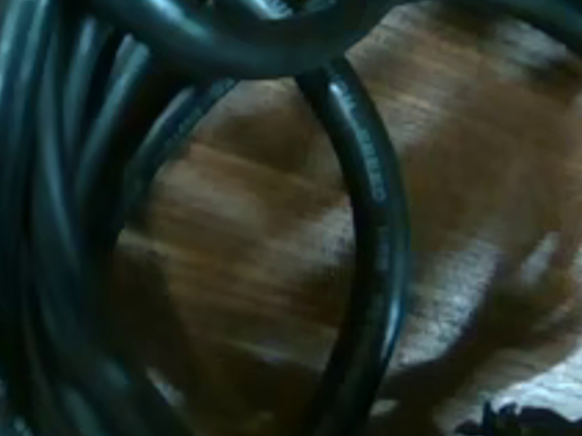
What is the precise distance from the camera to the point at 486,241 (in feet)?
0.438

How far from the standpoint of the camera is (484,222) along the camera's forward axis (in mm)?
132

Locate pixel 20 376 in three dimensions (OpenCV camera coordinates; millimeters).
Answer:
(-28, 16, 90)

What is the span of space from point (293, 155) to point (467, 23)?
0.096 feet

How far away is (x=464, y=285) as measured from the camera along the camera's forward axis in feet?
0.440

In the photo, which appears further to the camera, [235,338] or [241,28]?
[235,338]

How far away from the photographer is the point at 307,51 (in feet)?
0.281

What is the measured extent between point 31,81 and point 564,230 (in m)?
0.086

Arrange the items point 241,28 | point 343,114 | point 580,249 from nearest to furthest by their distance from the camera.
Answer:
point 241,28 → point 343,114 → point 580,249

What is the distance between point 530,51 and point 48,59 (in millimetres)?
72

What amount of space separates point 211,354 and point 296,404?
0.60 inches

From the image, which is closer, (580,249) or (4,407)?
(4,407)

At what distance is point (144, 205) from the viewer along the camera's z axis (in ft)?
0.370

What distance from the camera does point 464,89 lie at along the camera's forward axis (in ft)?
0.411

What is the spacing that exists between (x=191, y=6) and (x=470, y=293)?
0.073 metres

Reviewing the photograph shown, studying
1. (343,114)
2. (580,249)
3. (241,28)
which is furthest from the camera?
(580,249)

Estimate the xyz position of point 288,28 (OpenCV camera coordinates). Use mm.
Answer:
(0, -18, 84)

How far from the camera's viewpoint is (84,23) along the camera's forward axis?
0.271 feet

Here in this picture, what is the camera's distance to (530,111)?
0.130 meters

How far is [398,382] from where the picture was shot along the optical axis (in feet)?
0.442

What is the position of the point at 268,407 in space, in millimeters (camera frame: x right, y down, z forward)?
(-4, 26, 128)

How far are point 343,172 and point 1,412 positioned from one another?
0.049 metres
